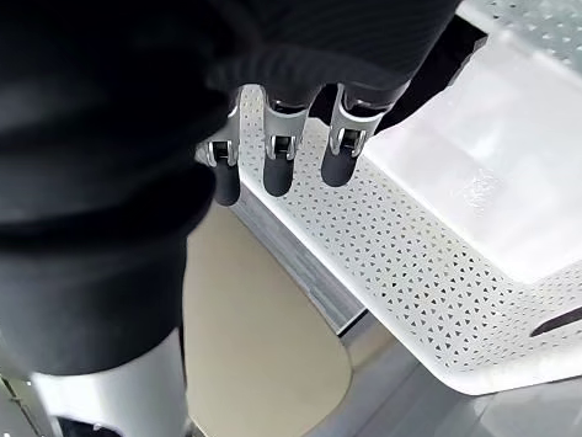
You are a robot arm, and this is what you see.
Estimate depth: the surface at (268, 387). Answer in millimeters. A rough figure will do. 425 mm
Which one is less deep in the scene, the surface at (15, 291) or the surface at (545, 139)? The surface at (15, 291)
What is the distance between the camera and the surface at (105, 102) in millimeters? A rough figure will do. 44 mm
In terms of distance to the camera, which is greater: the surface at (53, 346) or the surface at (474, 96)? The surface at (474, 96)
